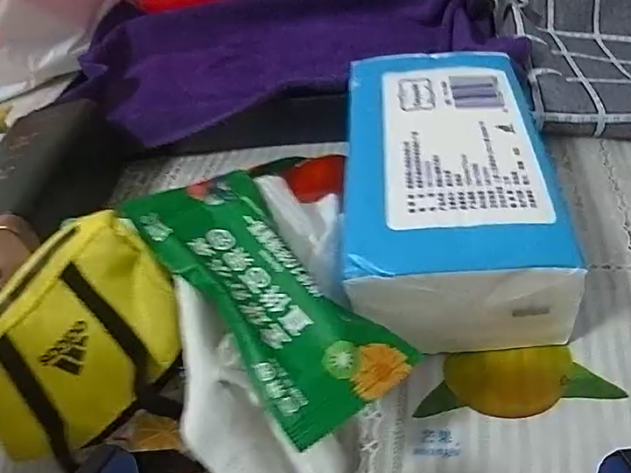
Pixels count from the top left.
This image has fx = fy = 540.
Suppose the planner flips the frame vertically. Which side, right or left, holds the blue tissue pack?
Right

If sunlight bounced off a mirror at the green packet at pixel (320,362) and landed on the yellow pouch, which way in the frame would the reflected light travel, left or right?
Left

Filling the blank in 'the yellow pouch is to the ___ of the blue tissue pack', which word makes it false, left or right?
Right

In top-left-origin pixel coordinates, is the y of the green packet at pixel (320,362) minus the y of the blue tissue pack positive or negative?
Positive

